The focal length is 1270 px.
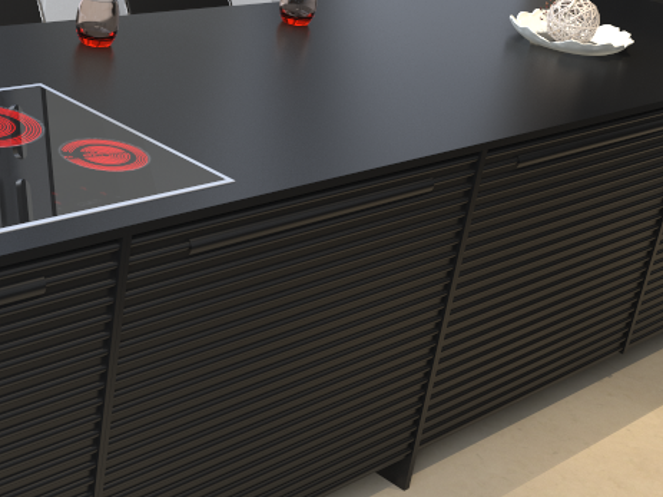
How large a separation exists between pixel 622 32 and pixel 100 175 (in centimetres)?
201

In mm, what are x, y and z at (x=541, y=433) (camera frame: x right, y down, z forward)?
(537, 474, 3306)

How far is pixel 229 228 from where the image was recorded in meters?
2.13

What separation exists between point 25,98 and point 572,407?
1777mm

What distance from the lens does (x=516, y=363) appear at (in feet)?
10.3

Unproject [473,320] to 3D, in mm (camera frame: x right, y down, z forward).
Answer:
(317, 161, 2894)

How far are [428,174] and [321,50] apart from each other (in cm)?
68

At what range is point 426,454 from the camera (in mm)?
3110

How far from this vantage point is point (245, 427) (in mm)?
2387

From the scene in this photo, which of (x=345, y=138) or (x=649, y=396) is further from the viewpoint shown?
(x=649, y=396)

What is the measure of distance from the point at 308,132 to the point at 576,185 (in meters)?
0.81

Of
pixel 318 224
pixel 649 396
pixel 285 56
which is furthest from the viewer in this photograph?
pixel 649 396

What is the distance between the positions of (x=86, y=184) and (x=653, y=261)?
193 centimetres

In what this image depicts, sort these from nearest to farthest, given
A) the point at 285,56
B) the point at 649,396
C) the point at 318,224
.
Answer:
the point at 318,224 < the point at 285,56 < the point at 649,396

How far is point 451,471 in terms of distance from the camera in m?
3.06

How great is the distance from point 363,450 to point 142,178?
0.92 m

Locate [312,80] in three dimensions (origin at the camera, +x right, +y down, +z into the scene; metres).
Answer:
(-0.04, -0.37, 2.83)

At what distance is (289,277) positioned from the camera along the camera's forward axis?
2301 mm

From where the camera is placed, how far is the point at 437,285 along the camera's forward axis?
2703 mm

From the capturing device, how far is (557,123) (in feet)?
9.26

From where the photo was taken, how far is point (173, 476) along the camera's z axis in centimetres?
227

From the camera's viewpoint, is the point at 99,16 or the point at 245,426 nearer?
the point at 245,426

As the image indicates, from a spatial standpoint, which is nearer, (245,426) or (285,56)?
(245,426)
